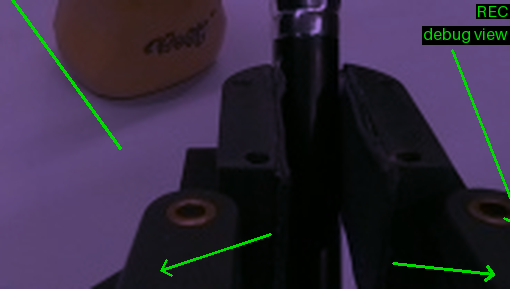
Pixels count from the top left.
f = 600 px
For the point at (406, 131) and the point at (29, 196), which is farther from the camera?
the point at (29, 196)
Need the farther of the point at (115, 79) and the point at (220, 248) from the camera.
the point at (115, 79)
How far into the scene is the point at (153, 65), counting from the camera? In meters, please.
about 0.276 m
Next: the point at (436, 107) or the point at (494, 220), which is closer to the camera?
the point at (494, 220)
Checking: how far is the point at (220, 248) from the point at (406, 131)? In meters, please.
about 0.032 m
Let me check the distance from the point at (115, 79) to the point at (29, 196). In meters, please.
about 0.065 m
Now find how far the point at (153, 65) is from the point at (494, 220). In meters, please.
about 0.226 m
